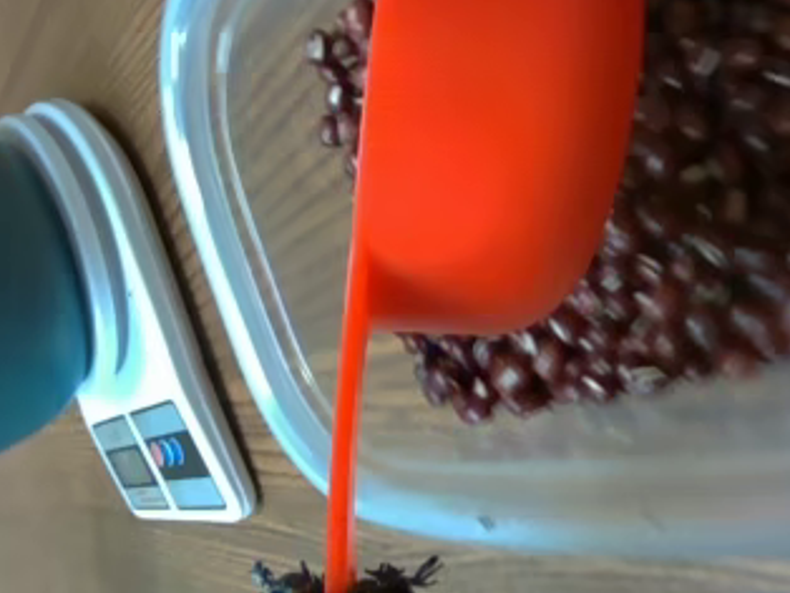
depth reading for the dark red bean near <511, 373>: 16cm
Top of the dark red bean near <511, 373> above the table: 5cm
